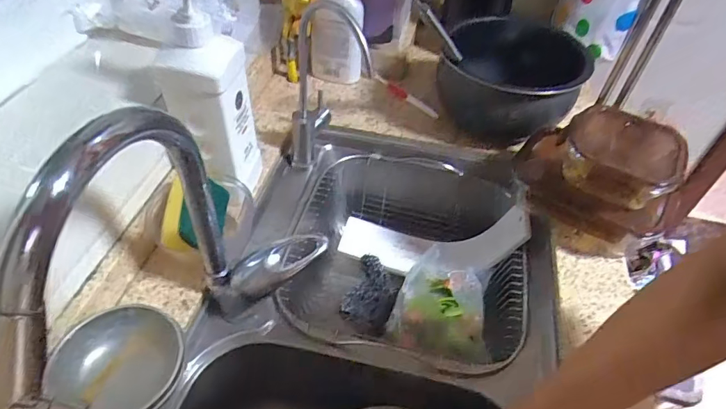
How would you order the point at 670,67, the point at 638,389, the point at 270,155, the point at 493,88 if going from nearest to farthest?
the point at 638,389, the point at 493,88, the point at 270,155, the point at 670,67

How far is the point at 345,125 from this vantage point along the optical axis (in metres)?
0.788

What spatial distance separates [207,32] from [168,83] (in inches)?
2.74

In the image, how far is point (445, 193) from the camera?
0.794 metres

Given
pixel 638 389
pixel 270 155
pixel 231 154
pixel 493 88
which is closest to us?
pixel 638 389

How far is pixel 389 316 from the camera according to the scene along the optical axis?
66.2cm

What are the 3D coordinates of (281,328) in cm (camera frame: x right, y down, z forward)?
(-9.9, 15.0, 56.1)

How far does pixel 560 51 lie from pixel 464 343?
501 millimetres

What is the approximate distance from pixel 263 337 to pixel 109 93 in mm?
350

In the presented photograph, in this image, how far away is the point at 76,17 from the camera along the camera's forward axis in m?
0.601

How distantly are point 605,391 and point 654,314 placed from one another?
3.10 inches

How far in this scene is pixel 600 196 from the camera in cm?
58.8

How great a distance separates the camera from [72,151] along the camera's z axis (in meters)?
0.296

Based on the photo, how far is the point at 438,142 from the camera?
76.7 centimetres

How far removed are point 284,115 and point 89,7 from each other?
31.0 cm

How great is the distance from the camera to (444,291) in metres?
0.686

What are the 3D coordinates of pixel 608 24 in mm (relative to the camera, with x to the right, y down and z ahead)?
(439, -322, 830)

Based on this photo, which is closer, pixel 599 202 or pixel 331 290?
pixel 599 202

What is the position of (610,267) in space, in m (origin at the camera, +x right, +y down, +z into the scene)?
(0.322, 0.082, 0.602)

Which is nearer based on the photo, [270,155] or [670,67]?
[270,155]

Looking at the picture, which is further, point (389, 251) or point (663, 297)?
point (389, 251)

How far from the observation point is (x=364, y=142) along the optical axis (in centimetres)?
77.9

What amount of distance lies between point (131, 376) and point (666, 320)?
1.600 ft
